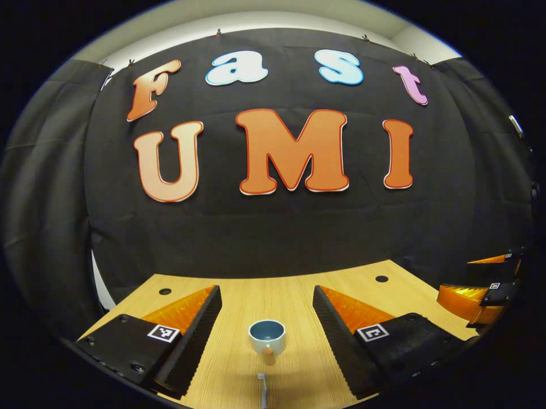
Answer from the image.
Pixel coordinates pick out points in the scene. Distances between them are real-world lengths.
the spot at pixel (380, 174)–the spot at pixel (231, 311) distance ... 71.6 centimeters
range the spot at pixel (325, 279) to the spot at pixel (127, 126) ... 107.0 centimeters
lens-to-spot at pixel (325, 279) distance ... 60.7 centimeters
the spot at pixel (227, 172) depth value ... 56.2 centimeters
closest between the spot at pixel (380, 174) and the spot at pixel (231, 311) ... the spot at pixel (231, 311)
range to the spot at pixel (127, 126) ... 50.9 centimeters
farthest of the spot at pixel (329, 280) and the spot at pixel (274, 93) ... the spot at pixel (329, 280)
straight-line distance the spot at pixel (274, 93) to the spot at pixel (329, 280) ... 77.3 centimeters
